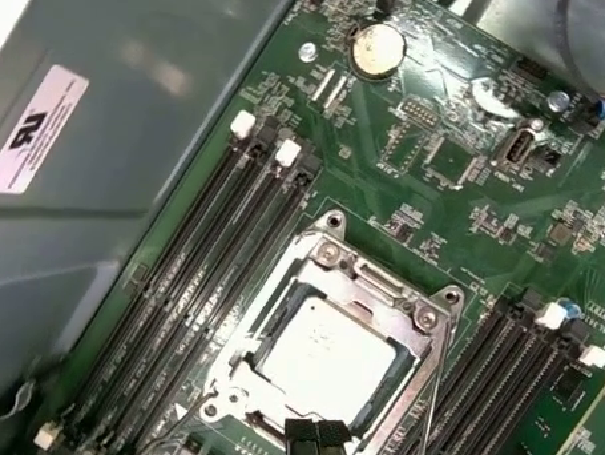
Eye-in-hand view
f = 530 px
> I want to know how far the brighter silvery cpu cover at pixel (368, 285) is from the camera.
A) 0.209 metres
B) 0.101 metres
A
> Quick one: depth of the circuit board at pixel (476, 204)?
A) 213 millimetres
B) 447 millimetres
A
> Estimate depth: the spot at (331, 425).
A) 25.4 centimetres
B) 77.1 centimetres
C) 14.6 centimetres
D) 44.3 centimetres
C
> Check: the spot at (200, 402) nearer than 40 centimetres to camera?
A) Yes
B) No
A
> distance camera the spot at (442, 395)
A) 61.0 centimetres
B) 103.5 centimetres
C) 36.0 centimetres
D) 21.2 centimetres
D
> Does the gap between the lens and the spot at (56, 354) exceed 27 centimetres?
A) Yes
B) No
B
